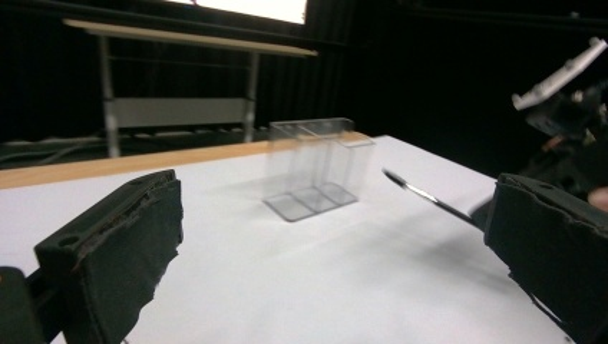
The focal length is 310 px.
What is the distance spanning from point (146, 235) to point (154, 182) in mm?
14

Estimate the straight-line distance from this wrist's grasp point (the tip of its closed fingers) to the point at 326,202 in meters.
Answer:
0.28

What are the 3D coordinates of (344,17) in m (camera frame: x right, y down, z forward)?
(0.328, -1.247, 2.500)

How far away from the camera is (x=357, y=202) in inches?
17.05

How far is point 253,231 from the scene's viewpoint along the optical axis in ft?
1.10

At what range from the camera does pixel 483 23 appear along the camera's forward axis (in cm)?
117.7

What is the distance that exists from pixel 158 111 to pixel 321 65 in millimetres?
1508

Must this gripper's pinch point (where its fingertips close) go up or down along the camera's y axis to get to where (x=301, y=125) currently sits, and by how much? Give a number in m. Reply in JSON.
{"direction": "up", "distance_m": 0.060}

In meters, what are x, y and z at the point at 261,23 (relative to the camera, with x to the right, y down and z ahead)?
(-0.250, -0.879, 1.830)

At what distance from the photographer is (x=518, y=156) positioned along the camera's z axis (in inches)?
45.10

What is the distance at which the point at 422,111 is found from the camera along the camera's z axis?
1429 mm

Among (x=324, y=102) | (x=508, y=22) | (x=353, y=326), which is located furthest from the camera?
(x=324, y=102)

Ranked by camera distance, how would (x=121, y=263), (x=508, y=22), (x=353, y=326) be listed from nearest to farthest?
(x=121, y=263), (x=353, y=326), (x=508, y=22)

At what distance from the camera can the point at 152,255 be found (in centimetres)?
7.5

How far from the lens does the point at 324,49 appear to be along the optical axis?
1406 millimetres

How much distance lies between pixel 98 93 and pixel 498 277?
2.20 metres

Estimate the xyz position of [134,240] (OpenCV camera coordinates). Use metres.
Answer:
(-0.037, 0.015, 0.067)

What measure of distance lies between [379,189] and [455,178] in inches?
7.51

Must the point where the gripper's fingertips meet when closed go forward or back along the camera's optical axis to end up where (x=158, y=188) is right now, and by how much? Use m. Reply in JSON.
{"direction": "back", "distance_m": 0.033}

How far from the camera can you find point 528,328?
10.68 inches

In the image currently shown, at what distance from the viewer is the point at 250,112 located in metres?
1.89

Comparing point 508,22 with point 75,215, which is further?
point 508,22

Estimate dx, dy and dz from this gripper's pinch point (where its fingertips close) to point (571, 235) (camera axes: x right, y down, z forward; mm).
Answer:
(47, 12, -46)

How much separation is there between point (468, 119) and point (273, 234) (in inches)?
47.37

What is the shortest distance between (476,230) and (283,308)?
300 millimetres

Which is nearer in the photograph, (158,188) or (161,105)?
(158,188)

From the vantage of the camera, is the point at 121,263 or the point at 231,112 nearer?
the point at 121,263
